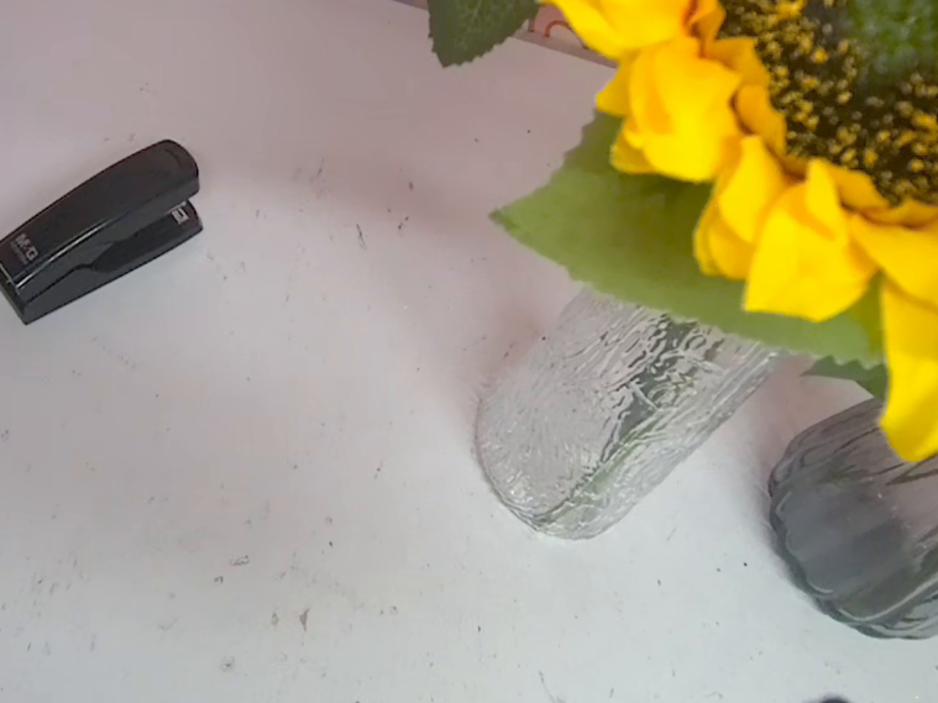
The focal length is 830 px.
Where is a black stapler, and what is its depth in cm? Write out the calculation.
Position in the image: (125, 216)
Opposite edges: (76, 187), (125, 273)
Size in pixels = sqrt((125 - 76)^2 + (273 - 187)^2) = 99 px
Physical size ≈ 4.6 cm
Depth = focal length * physical size / size in pixels = 830 * 4.6 / 99 = 38.6 cm
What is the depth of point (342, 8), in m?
0.58
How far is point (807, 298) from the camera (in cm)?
9.9
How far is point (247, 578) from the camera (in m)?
0.35
